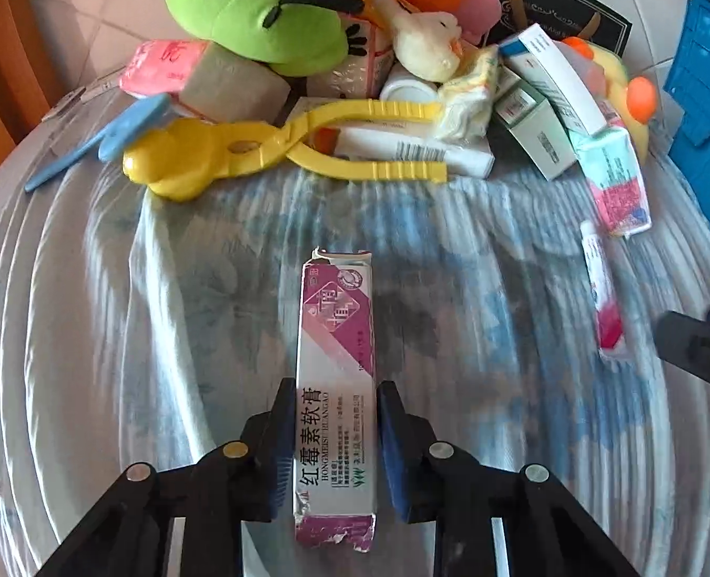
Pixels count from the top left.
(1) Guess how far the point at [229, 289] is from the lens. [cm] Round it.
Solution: 15 centimeters.
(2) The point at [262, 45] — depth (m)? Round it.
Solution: 0.13 meters.
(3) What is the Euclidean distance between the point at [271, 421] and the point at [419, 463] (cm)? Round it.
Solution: 4 centimeters.
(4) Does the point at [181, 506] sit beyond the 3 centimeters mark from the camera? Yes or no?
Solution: Yes.
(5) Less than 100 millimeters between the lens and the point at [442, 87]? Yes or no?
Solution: No.
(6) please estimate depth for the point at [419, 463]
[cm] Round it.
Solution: 7 centimeters.
